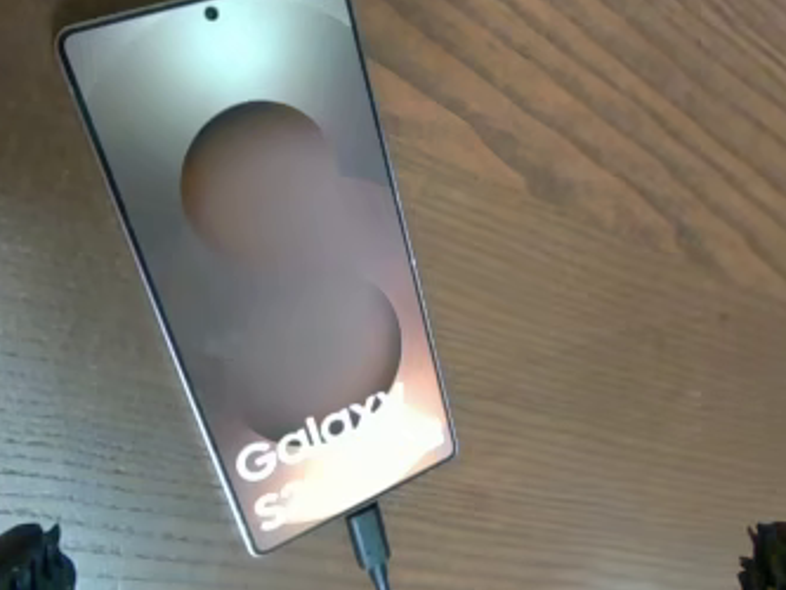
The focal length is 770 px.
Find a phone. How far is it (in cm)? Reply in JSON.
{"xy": [218, 76], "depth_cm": 19.6}
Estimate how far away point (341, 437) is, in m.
0.24
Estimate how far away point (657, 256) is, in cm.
30.6
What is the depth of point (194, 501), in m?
0.23
